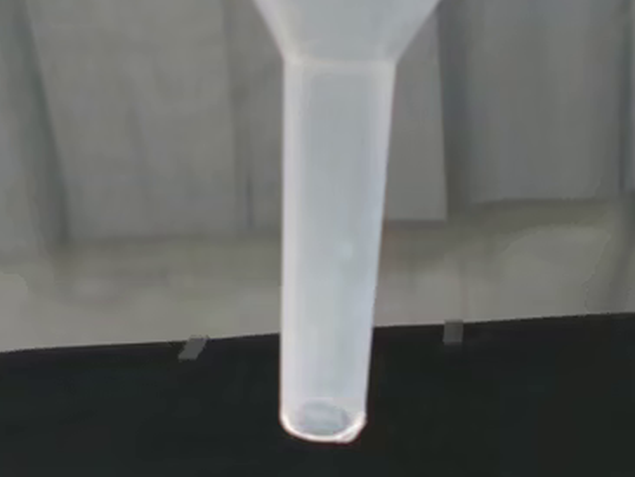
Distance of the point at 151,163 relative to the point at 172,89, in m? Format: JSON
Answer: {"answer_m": 0.10}
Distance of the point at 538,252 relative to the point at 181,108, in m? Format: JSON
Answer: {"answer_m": 0.47}
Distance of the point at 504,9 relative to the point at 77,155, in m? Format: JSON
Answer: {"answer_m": 0.54}
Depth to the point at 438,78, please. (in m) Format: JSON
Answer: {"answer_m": 1.19}
